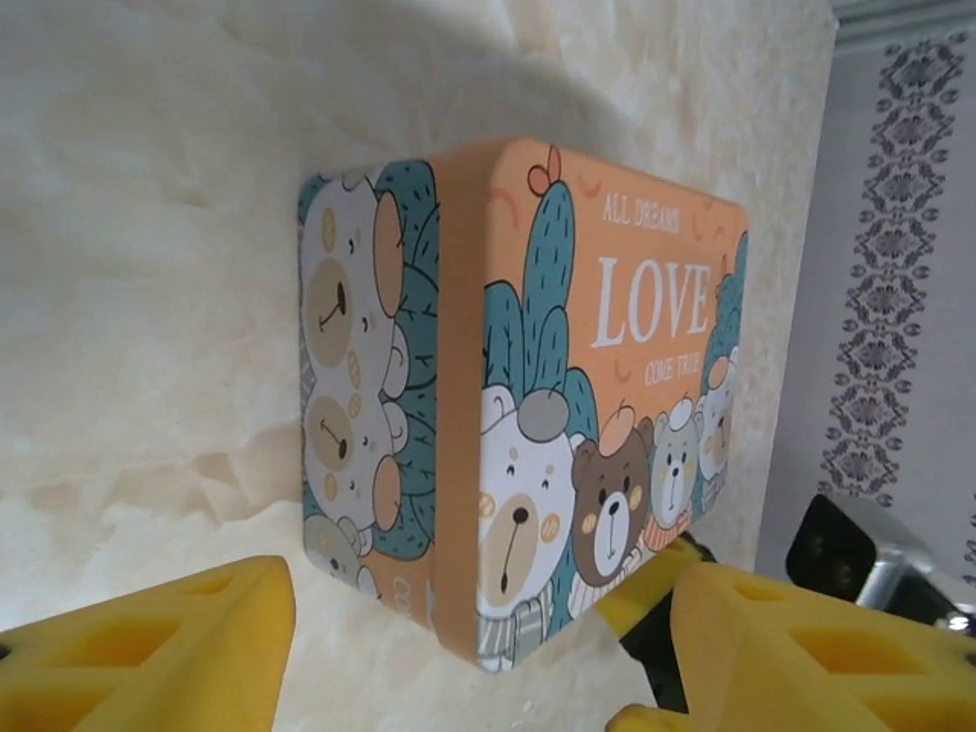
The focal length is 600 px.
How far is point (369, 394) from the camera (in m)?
0.16
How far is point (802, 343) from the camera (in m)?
0.67
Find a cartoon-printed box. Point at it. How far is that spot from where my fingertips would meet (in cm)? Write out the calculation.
Where the fingertips would meet: at (483, 589), depth ≈ 9.4 cm
Cartoon-printed box: at (523, 304), depth ≈ 13.6 cm
Forward = object depth − fingertip depth = 13.6 − 9.4 = 4.2 cm
Right of the fingertips ≈ 1.0 cm
Down from the fingertips ≈ -4.9 cm
Total distance = √(forward² + right² + down²) = √(4.2² + 1.0² + (-4.9)²) = 6.5 cm
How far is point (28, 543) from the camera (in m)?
0.13
